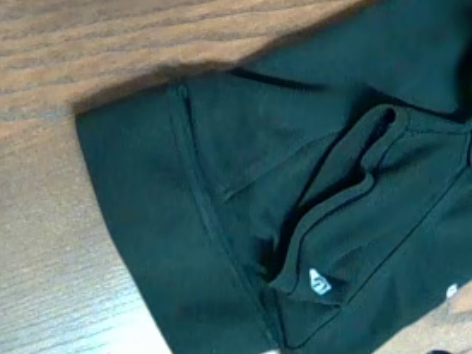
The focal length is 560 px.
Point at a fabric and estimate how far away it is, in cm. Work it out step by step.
Location: (329, 177)
Opposite edges: (338, 22), (448, 293)
Size in the image = sqrt((448 - 338)^2 + (293 - 22)^2) = 292 px
True size ≈ 20.7 cm
Depth = focal length * true size / size in the image = 560 * 20.7 / 292 = 39.7 cm
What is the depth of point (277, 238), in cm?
37.1
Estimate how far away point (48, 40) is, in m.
0.365
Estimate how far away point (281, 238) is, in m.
0.370
